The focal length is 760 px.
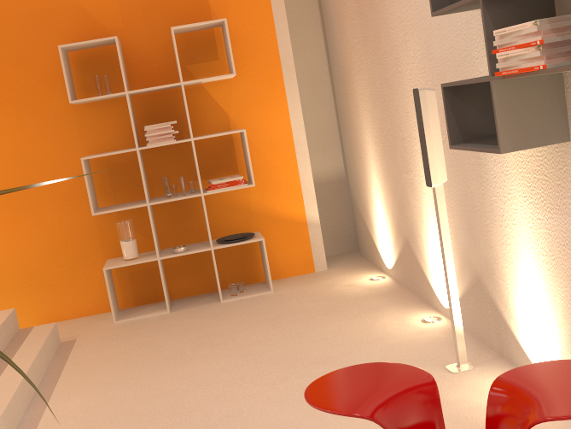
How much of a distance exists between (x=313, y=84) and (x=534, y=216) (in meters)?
3.56

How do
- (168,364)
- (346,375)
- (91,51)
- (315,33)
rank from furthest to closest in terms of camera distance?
1. (315,33)
2. (91,51)
3. (168,364)
4. (346,375)

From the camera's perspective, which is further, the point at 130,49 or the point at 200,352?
the point at 130,49

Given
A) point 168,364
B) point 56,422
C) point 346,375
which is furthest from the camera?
point 168,364

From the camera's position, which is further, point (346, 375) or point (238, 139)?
point (238, 139)

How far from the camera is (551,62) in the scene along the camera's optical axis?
222 centimetres

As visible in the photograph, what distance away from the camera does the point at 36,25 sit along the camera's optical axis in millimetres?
5479

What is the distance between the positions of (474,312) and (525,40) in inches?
75.9

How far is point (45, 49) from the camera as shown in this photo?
5.51 meters

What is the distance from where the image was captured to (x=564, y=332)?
2962 millimetres

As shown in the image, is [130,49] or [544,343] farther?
[130,49]

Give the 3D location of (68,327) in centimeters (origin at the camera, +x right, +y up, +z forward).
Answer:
(-160, -84, 554)

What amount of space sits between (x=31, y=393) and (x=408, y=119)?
8.58 feet

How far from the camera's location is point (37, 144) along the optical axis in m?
5.58

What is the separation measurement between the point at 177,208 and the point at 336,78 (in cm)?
163

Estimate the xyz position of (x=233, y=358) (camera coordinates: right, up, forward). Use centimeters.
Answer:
(-29, -81, 425)

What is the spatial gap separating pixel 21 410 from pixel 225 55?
3.03 m

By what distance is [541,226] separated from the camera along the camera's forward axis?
2982 mm

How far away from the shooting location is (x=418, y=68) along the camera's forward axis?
159 inches

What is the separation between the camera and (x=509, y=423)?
2.14 m

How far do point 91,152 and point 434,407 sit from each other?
157 inches

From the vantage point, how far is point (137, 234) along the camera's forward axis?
577 cm

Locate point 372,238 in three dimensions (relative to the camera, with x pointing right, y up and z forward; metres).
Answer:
(0.66, -0.18, 5.81)
